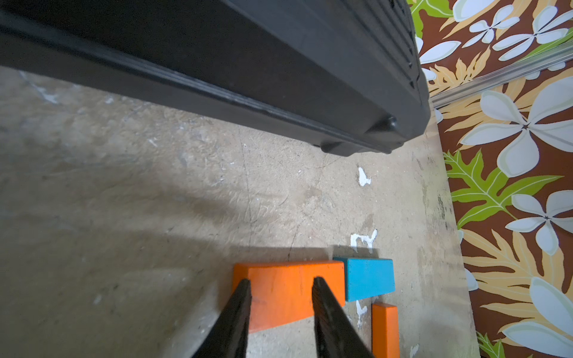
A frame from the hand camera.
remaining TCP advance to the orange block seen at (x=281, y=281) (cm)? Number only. 1.5
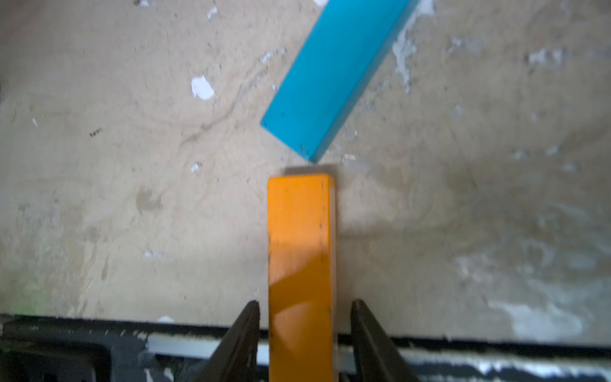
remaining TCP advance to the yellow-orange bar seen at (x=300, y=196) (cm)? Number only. 1.6
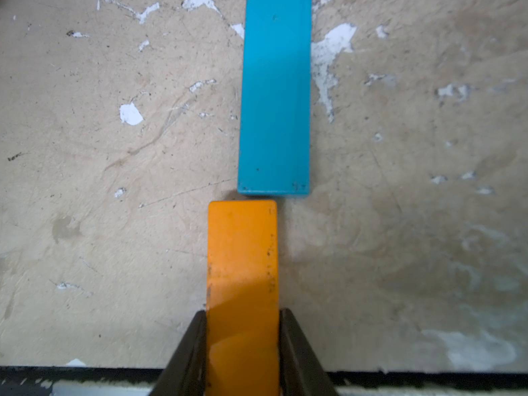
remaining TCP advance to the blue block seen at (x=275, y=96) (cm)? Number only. 3.9
